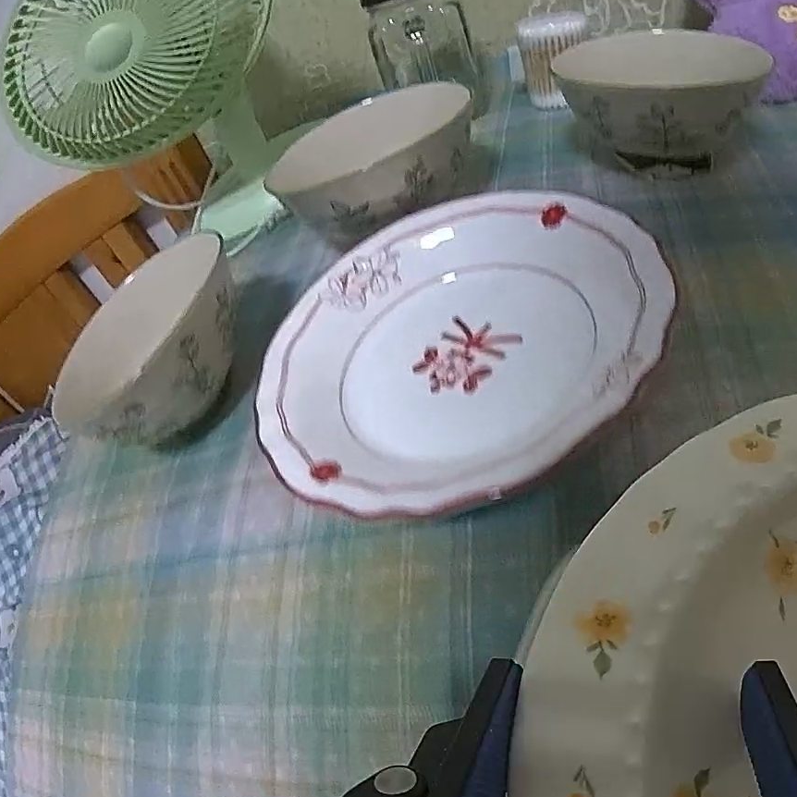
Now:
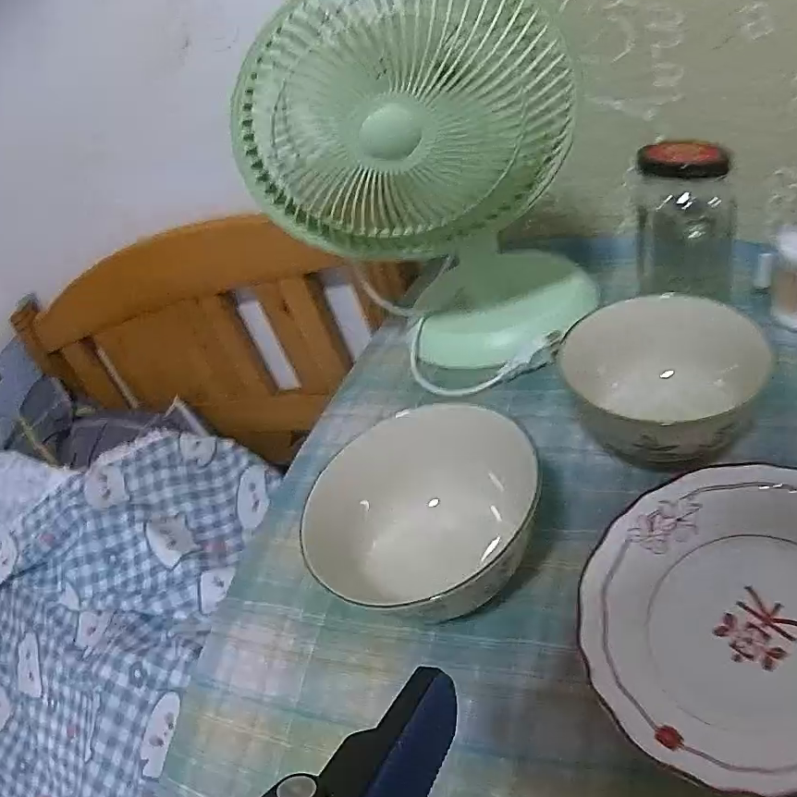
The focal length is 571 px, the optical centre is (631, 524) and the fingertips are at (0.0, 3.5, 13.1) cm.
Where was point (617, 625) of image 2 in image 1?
[299, 386]
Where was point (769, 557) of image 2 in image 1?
[481, 285]
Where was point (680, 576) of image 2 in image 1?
[382, 328]
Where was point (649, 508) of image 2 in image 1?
[342, 269]
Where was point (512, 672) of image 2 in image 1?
[233, 471]
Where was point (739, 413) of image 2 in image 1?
[422, 150]
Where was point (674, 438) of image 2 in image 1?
[361, 195]
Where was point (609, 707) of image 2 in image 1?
[273, 460]
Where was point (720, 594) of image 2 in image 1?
[424, 332]
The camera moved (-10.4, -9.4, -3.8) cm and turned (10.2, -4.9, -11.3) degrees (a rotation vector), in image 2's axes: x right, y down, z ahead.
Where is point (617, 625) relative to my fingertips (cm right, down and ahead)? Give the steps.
Match in image 1: (299, 386)
Lens distortion: too large to triangulate
Estimated depth: about 26.4 cm
Right of the camera = (x - centre x) * depth / focal length = (617 - 631) * 26.4 / 571 = -0.6 cm
Down from the camera = (y - centre y) * depth / focal length = (625 - 524) * 26.4 / 571 = 4.7 cm
Offset = (right, down, depth) - fingertips = (-0.6, 4.7, 26.4) - (0.0, 3.5, 13.1) = (-0.6, 1.2, 13.3) cm
Would the fingertips close on that exact spot? no
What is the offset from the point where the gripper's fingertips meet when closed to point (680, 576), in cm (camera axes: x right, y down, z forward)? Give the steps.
Match in image 1: (382, 328)
Lens distortion: too large to triangulate
Estimated depth: about 29.7 cm
Right of the camera = (x - centre x) * depth / focal length = (680 - 631) * 29.7 / 571 = 2.5 cm
Down from the camera = (y - centre y) * depth / focal length = (576 - 524) * 29.7 / 571 = 2.7 cm
Offset = (right, down, depth) - fingertips = (2.5, 2.7, 29.7) - (0.0, 3.5, 13.1) = (2.5, -0.8, 16.6) cm
Would the fingertips close on that exact spot? no
